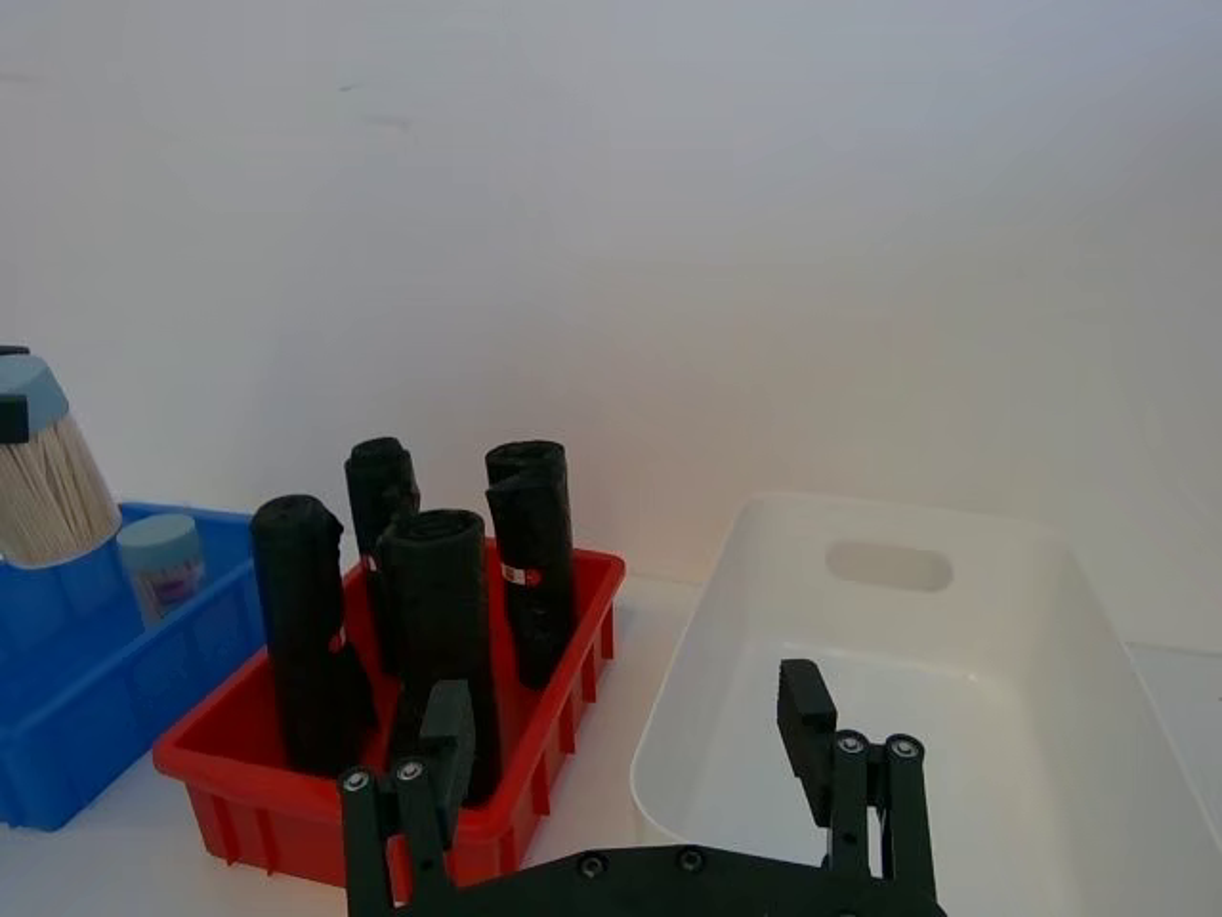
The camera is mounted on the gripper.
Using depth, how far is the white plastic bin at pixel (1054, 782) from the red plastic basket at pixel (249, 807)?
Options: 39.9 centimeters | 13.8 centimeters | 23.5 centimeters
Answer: 39.9 centimeters
